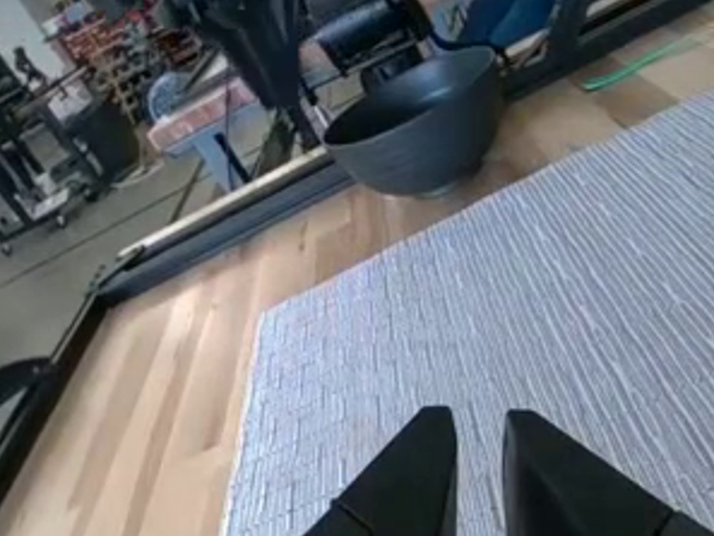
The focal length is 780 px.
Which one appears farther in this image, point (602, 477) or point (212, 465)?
point (212, 465)

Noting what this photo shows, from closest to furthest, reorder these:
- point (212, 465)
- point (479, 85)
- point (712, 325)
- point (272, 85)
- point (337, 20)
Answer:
point (712, 325) < point (212, 465) < point (272, 85) < point (479, 85) < point (337, 20)

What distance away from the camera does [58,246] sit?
4339 mm

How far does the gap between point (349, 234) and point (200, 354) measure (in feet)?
0.507

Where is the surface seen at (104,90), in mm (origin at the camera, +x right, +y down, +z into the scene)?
(-1450, -1022, 4695)

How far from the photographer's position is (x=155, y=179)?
14.886ft

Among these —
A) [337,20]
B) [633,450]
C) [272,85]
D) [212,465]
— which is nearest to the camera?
[633,450]

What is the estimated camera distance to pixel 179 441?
1.644 ft

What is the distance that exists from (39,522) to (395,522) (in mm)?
504

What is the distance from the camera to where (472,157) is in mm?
606

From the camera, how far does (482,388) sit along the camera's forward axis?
0.382 meters

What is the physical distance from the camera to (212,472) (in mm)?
448

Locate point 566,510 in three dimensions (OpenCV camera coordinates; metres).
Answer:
(0.020, 0.024, 0.074)

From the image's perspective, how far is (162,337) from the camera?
0.675 meters

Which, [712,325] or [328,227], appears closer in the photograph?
[712,325]

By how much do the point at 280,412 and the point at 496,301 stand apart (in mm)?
144

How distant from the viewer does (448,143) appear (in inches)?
23.08

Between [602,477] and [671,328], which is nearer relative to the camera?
[602,477]

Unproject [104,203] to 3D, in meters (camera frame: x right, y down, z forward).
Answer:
(-1.464, -0.371, 4.702)

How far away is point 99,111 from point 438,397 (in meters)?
4.651

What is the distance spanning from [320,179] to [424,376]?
0.391 meters

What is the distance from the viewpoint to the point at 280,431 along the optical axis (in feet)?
1.467

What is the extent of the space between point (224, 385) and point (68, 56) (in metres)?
4.612
